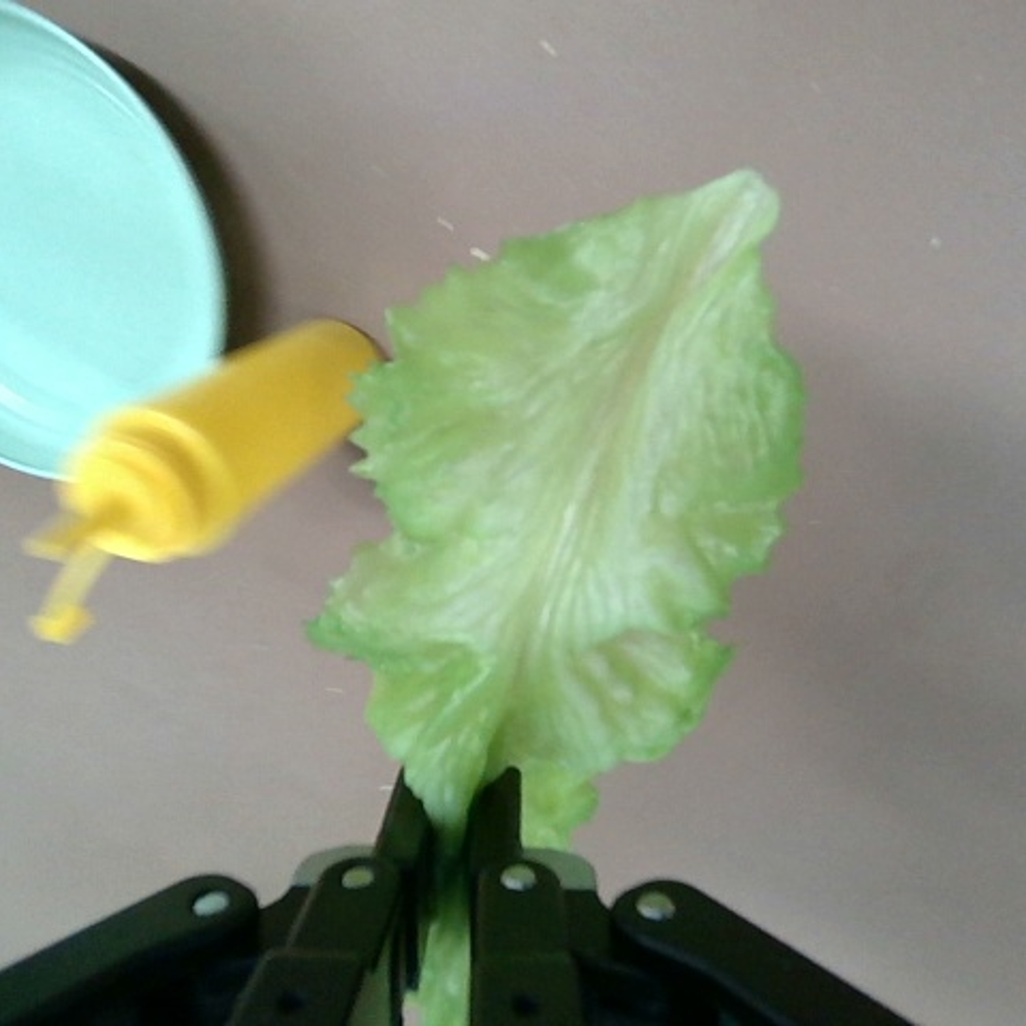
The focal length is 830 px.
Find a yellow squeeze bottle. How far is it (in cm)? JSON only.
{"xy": [167, 475], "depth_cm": 23.4}
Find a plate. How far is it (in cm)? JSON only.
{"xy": [26, 261], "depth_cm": 37.3}
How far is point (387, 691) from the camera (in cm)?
15.3
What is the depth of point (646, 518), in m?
0.145
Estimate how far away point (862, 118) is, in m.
0.280
